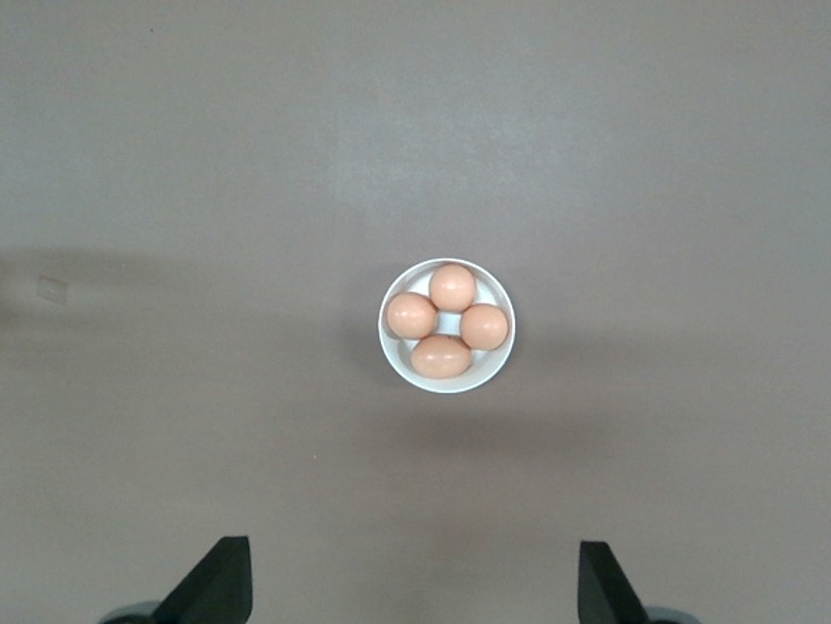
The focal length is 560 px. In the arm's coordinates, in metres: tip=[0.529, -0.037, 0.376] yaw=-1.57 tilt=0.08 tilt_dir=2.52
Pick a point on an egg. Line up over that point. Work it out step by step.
Egg: at (442, 357)
Spot straight below the gripper: (457, 348)
Error right in the image ≈ -0.013 m
Error up in the image ≈ -0.007 m
Image right, in the arm's axes = (cos(yaw), sin(yaw)) = (cos(-1.57), sin(-1.57)) = (0.001, -1.000)
Image up, in the arm's axes = (-sin(yaw), cos(yaw)) = (1.000, 0.001)
Move = error right · image right + error up · image up = -0.013 · (0.001, -1.000) + (-0.007) · (1.000, 0.001) = (-0.007, 0.013) m
Target = tip + move = (0.529, -0.037) + (-0.007, 0.013) = (0.522, -0.024) m
Length of the move = √((-0.007)² + 0.013²) = 0.015 m
Lined up before the move (within 0.02 m)? 0.015 < 0.02, so yes
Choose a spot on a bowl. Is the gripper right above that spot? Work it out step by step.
Bowl: at (416, 278)
Spot straight below the gripper: (457, 348)
Error right in the image ≈ -0.037 m
Error up in the image ≈ 0.061 m
Image right, in the arm's axes = (cos(yaw), sin(yaw)) = (cos(-1.57), sin(-1.57)) = (0.001, -1.000)
Image up, in the arm's axes = (-sin(yaw), cos(yaw)) = (1.000, 0.001)
Move = error right · image right + error up · image up = -0.037 · (0.001, -1.000) + 0.061 · (1.000, 0.001) = (0.061, 0.037) m
Target = tip + move = (0.529, -0.037) + (0.061, 0.037) = (0.590, 0.000) m
Length of the move = √(0.061² + 0.037²) = 0.071 m
Lined up (within 0.02 m)? 0.071 ≥ 0.02, so no
